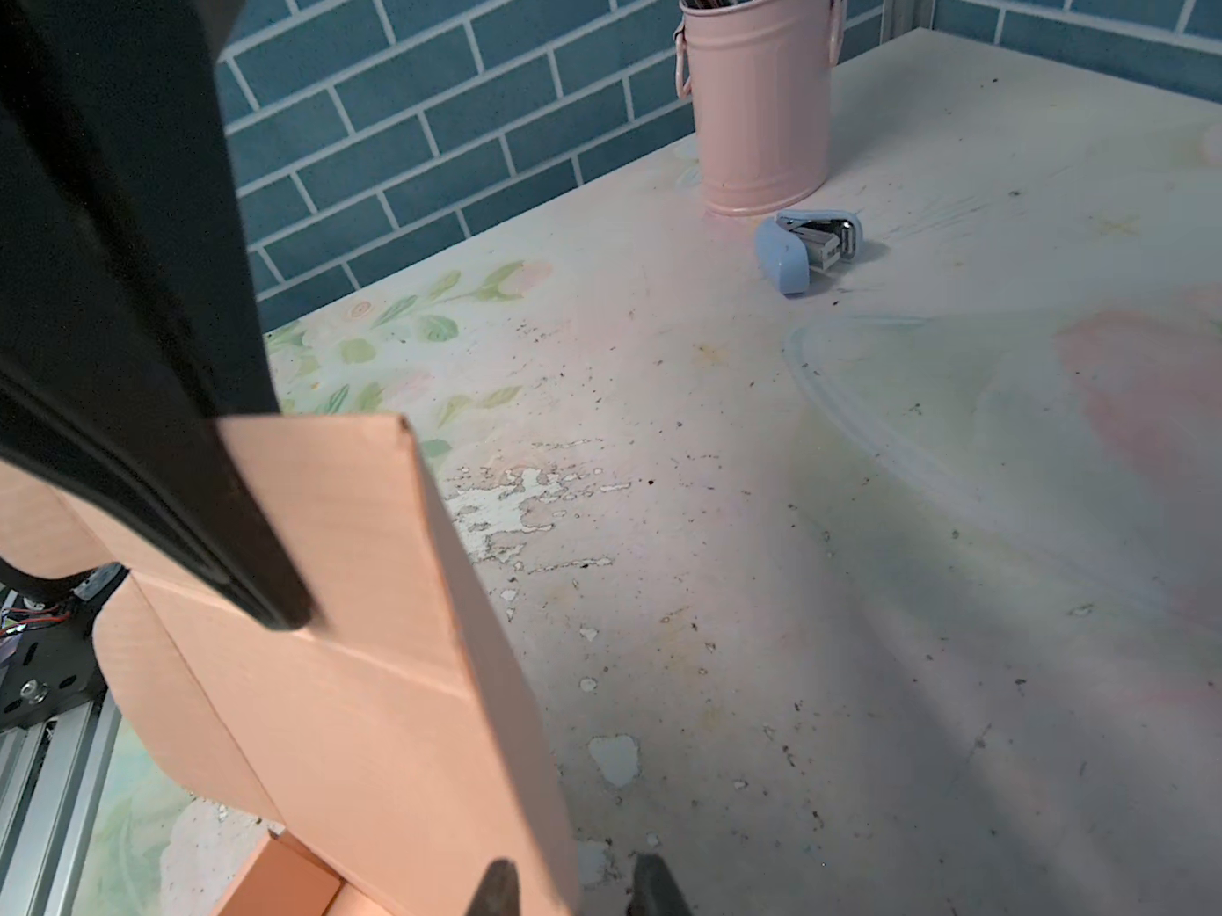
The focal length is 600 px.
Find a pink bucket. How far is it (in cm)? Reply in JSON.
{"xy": [758, 49], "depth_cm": 36.0}
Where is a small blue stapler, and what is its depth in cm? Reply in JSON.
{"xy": [805, 240], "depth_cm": 36.1}
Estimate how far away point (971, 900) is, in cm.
17.8
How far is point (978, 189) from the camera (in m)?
0.375
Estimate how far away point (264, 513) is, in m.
0.087
